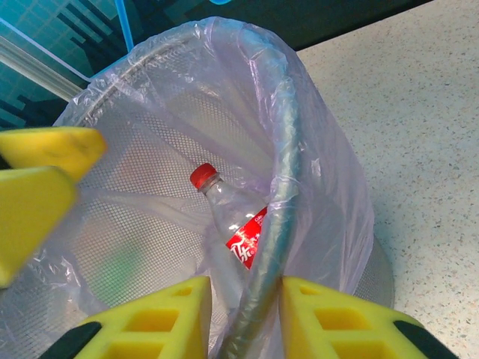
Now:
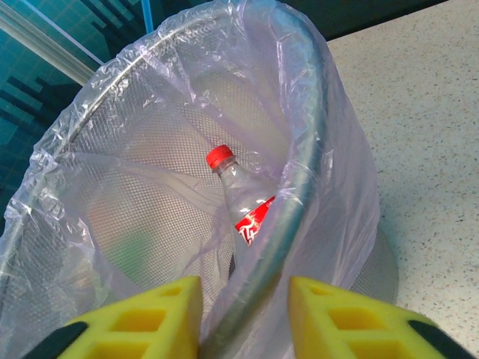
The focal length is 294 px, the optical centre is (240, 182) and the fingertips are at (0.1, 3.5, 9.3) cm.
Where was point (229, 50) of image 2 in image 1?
[201, 71]
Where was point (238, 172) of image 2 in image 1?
[223, 189]
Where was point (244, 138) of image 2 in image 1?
[226, 155]
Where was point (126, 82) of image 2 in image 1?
[100, 111]
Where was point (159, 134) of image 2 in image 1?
[140, 160]
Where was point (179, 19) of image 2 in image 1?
[147, 45]
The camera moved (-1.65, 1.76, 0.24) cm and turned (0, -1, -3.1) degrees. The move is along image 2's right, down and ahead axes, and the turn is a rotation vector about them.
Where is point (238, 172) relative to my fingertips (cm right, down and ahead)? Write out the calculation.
In image 1: (223, 189)
Lens distortion: small
Corrected for the turn = (223, 189) rotated by (0, 1, 3.1) degrees = (228, 188)
Disparity in y = 188 - 172 = 16 px
Pixels from centre = 188 - 182 = 6 px
Depth = (focal length * move down - pixels from centre * move ahead) / disparity = (294 * 1.76 - 6 * 0.24) / 16 = (517.44 - 1.44) / 16 = 516 / 16 = 32.2 cm
Right of the camera = (x - centre x) * depth / focal length = (238 - 240) * 32.2 / 294 = -0.2 cm
Down from the camera = (y - centre y) * depth / focal length = (172 - 182) * 32.2 / 294 = -1.1 cm
Offset = (right, down, depth) - fingertips = (-0.2, -1.1, 32.2) - (0.1, 3.5, 9.3) = (-0.3, -4.6, 22.9) cm
Is that point where the fingertips would close? no
